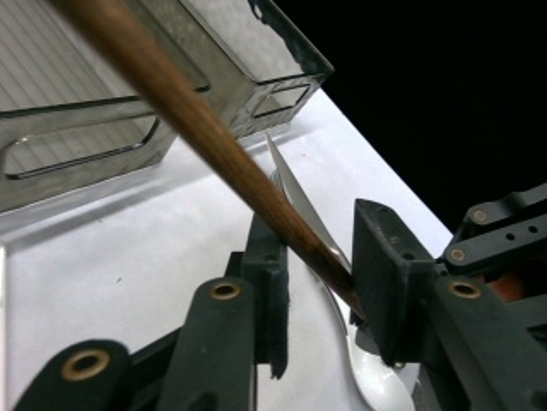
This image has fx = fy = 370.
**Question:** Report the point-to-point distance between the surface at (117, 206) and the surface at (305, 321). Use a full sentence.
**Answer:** A straight line from the surface at (117, 206) to the surface at (305, 321) would be 0.152 m long.

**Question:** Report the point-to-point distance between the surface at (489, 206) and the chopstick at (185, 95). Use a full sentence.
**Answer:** A straight line from the surface at (489, 206) to the chopstick at (185, 95) would be 0.144 m long.

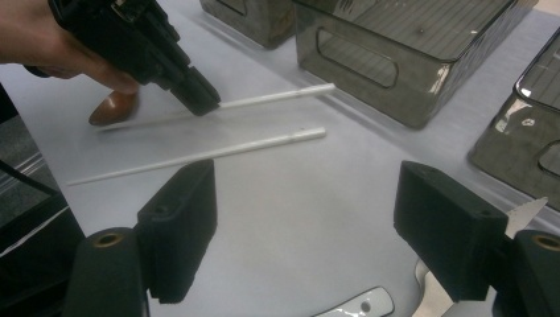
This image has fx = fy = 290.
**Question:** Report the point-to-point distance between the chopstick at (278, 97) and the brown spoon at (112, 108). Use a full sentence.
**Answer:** A straight line from the chopstick at (278, 97) to the brown spoon at (112, 108) would be 0.171 m long.

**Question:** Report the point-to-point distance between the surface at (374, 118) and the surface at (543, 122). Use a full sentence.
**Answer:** A straight line from the surface at (374, 118) to the surface at (543, 122) would be 0.122 m long.

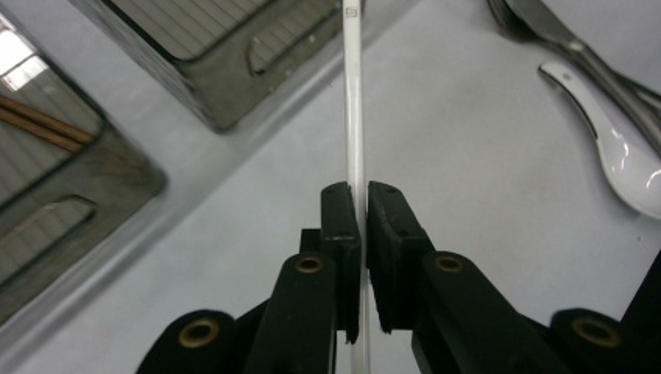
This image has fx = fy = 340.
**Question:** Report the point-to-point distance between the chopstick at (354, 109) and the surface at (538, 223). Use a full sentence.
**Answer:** A straight line from the chopstick at (354, 109) to the surface at (538, 223) would be 0.186 m long.

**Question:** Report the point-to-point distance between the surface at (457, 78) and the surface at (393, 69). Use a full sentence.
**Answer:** A straight line from the surface at (457, 78) to the surface at (393, 69) would be 0.048 m long.

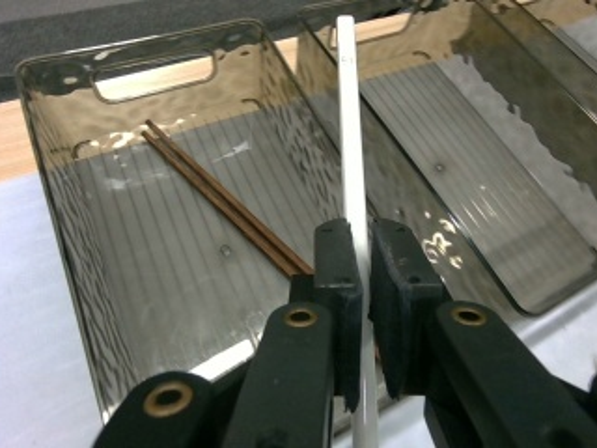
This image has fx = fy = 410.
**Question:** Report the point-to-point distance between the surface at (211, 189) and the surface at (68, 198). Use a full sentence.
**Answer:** A straight line from the surface at (211, 189) to the surface at (68, 198) would be 0.093 m long.

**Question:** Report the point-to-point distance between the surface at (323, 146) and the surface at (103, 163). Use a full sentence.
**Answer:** A straight line from the surface at (323, 146) to the surface at (103, 163) would be 0.167 m long.

